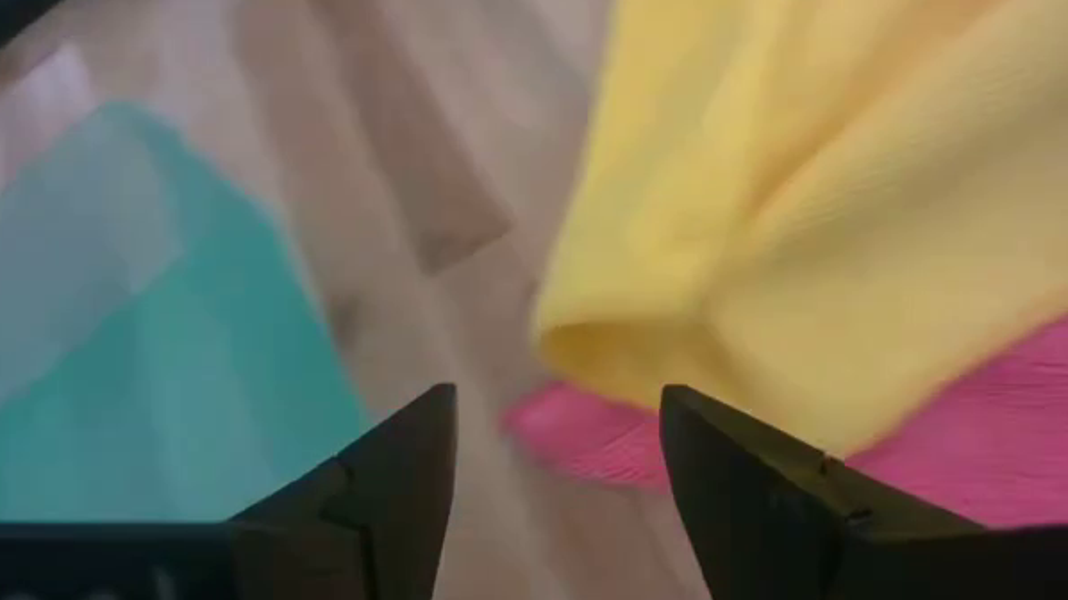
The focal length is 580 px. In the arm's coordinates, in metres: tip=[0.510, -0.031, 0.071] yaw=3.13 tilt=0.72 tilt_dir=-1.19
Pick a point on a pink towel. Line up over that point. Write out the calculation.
Pink towel: pixel (986, 425)
Where the gripper would land: (616, 433)
Offset right in the image: about 0.094 m
Offset up in the image: about -0.001 m
Image right, in the arm's axes = (cos(yaw), sin(yaw)) = (cos(3.13), sin(3.13)) = (-1.000, 0.012)
Image up, in the arm's axes = (-sin(yaw), cos(yaw)) = (-0.012, -1.000)
Move = offset right * image right + offset up * image up = 0.094 * (-1.000, 0.012) + (-0.001) * (-0.012, -1.000) = (-0.094, 0.002) m
New position = tip + move = (0.510, -0.031) + (-0.094, 0.002) = (0.416, -0.029) m
Distance to move = sqrt((-0.094)^2 + 0.002^2) = 0.094 m
Lined up before the move (within 0.02 m)? 0.094 >= 0.02, so no
